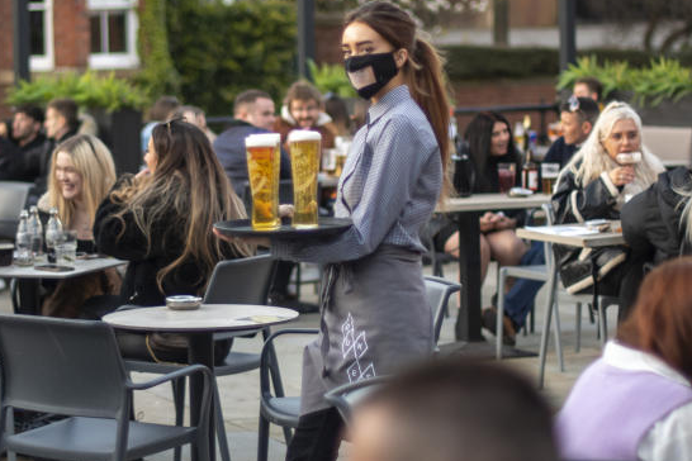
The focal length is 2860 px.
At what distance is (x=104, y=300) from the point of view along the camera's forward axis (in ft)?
42.9

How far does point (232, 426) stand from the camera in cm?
1444

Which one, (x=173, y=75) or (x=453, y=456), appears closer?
(x=453, y=456)

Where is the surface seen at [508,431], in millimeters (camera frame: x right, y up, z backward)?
(185, -228, -3247)

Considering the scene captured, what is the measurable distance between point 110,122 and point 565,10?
977 cm

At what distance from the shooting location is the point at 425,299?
28.7ft

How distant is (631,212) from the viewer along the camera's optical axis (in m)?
14.3

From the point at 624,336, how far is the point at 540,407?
9.55 feet

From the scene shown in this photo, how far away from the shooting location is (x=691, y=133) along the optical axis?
28.1 m

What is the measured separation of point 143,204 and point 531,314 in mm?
7478

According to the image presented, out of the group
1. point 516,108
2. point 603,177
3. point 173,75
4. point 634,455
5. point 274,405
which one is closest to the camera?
point 634,455

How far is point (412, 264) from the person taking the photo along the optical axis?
8.56 m

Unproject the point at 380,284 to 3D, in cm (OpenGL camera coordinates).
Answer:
(10, -16, -844)

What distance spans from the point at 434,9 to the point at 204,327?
49901 mm

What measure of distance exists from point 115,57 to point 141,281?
34570 millimetres

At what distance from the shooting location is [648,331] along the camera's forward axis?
6111 mm

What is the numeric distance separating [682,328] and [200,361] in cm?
448

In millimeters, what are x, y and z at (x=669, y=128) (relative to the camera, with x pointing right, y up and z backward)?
(3248, 1023, -28668)

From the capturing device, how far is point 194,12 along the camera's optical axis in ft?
162

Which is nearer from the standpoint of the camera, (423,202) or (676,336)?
(676,336)

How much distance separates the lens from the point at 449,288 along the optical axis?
11.0 meters

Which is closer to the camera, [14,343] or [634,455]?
[634,455]

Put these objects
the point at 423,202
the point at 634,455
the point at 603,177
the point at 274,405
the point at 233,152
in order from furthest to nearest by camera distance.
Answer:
the point at 233,152 > the point at 603,177 > the point at 274,405 > the point at 423,202 > the point at 634,455
